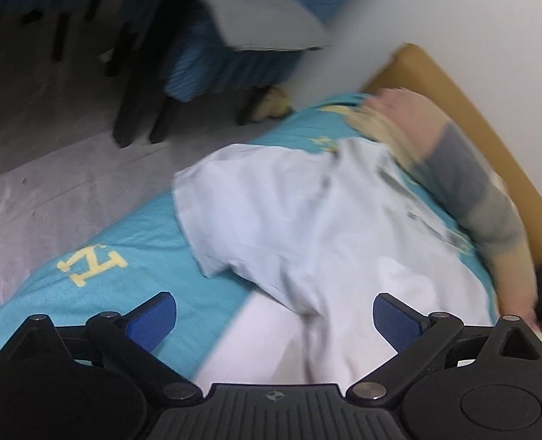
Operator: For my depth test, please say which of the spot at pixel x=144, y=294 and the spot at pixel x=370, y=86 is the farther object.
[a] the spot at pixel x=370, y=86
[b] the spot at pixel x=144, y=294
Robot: [a]
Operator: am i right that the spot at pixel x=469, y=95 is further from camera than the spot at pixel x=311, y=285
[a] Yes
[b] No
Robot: [a]
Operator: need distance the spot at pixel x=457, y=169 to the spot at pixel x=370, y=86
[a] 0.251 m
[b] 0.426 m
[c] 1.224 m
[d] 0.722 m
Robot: [b]
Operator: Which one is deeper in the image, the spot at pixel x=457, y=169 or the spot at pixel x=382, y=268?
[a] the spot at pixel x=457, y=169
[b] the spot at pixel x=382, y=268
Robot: [a]
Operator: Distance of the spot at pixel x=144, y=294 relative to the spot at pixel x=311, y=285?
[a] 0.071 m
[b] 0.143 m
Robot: [b]
